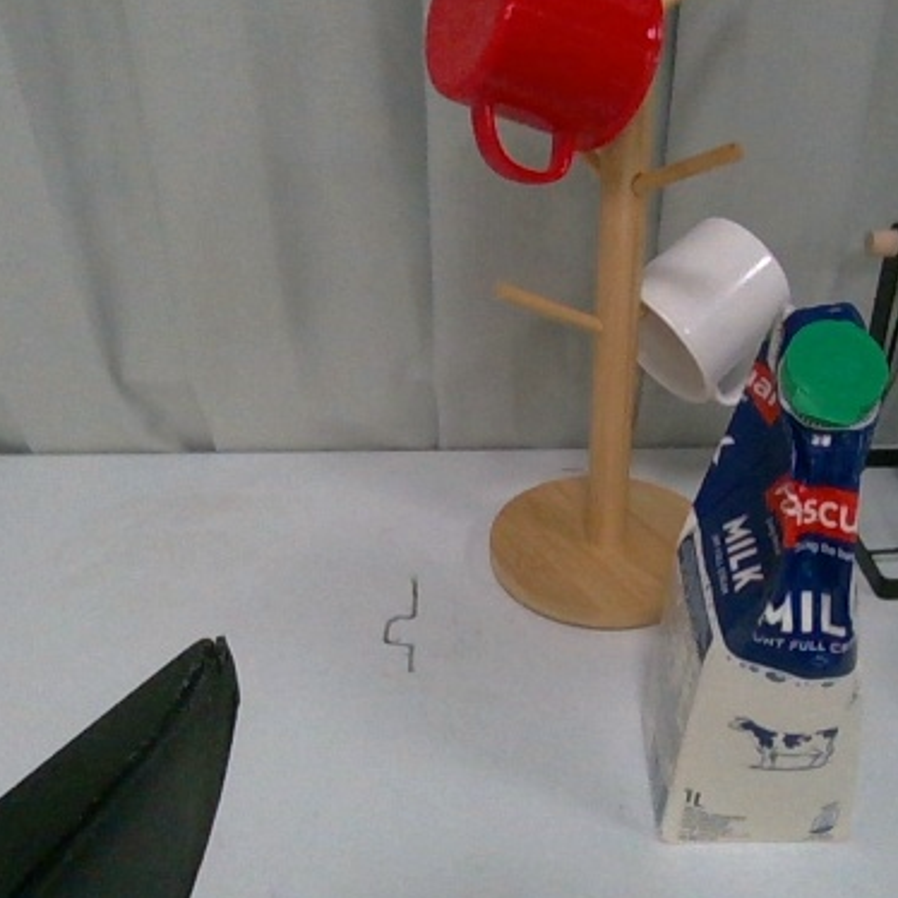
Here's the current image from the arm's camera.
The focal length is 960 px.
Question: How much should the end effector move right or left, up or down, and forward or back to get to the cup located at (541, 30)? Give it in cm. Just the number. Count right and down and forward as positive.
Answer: (-0.2, -2.8, +28.5)

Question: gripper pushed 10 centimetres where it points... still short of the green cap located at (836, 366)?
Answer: yes

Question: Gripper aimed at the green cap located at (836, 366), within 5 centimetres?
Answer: no

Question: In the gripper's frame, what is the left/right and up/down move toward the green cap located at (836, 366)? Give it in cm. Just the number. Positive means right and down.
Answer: (+8.1, +4.7)

